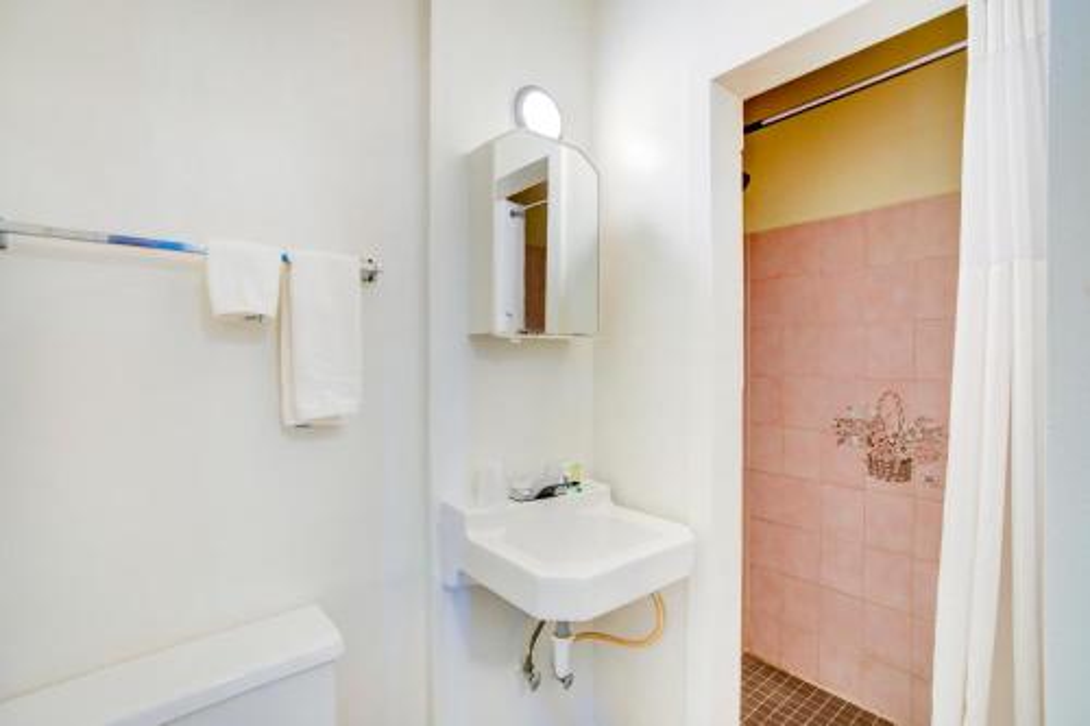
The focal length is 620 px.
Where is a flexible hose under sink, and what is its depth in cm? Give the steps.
Position in the image: (631, 642)
Edges: (576, 642), (665, 620)
Span in the image = sqrt((665 - 576)^2 + (642 - 620)^2) = 92 px
Actual span: about 21.8 cm
Distance from the camera = focal length * actual span / span in the image = 620 * 21.8 / 92 = 146.9 cm
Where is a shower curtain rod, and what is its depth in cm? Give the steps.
Position in the image: (855, 88)
Edges: (742, 131), (966, 44)
Span in the image = sqrt((966 - 742)^2 + (131 - 44)^2) = 240 px
Actual span: about 60.5 cm
Distance from the camera = focal length * actual span / span in the image = 620 * 60.5 / 240 = 156.3 cm
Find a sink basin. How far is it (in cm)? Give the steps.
Position in the image: (563, 552)
Edges: (443, 548), (692, 557)
Span in the image = sqrt((692 - 443)^2 + (557 - 548)^2) = 249 px
Actual span: about 52.0 cm
Distance from the camera = focal length * actual span / span in the image = 620 * 52.0 / 249 = 129.5 cm
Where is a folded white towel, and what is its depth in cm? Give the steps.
Position in the image: (321, 339)
Edges: (317, 424), (323, 253)
Span in the image = sqrt((323 - 317)^2 + (424 - 253)^2) = 171 px
Actual span: about 33.1 cm
Distance from the camera = focal length * actual span / span in the image = 620 * 33.1 / 171 = 120.0 cm
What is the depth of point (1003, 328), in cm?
102.7
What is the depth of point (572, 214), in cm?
146.8
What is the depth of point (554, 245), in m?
1.445
